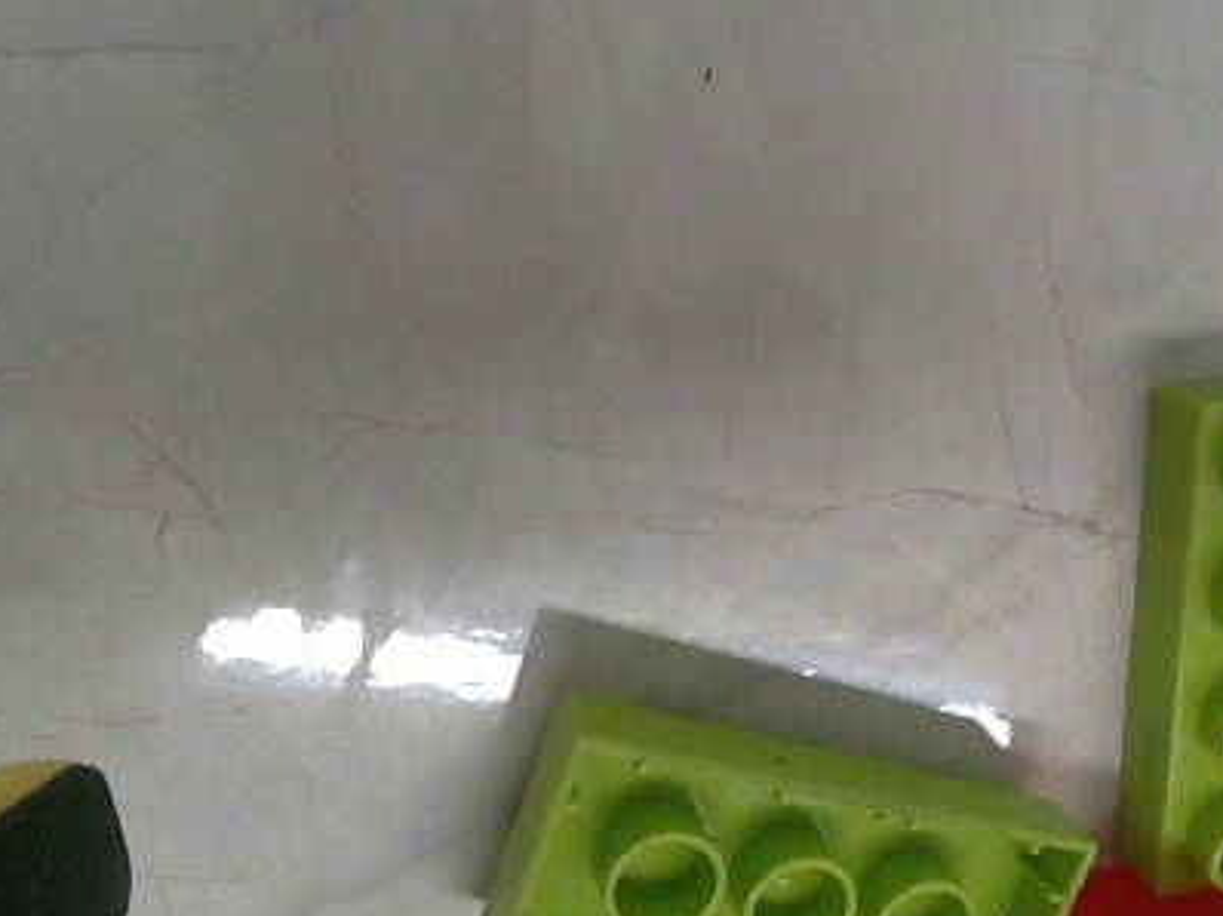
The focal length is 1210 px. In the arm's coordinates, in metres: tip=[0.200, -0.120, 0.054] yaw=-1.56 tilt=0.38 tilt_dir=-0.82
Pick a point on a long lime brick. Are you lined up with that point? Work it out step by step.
Long lime brick: pixel (659, 852)
Going straight down, the gripper lands at: (602, 623)
Gap right in the picture ≈ 0.004 m
Gap up in the picture ≈ -0.023 m
Picture right, in the arm's axes = (cos(yaw), sin(yaw)) = (cos(-1.56), sin(-1.56)) = (0.011, -1.000)
Picture up, in the arm's axes = (-sin(yaw), cos(yaw)) = (1.000, 0.011)
Move = gap right · picture right + gap up · picture up = 0.004 · (0.011, -1.000) + (-0.023) · (1.000, 0.011) = (-0.023, -0.004) m
New position = tip + move = (0.200, -0.120) + (-0.023, -0.004) = (0.177, -0.124) m
Distance to move = √((-0.023)² + (-0.004)²) = 0.023 m
Lined up (within 0.02 m)? 0.023 ≥ 0.02, so no
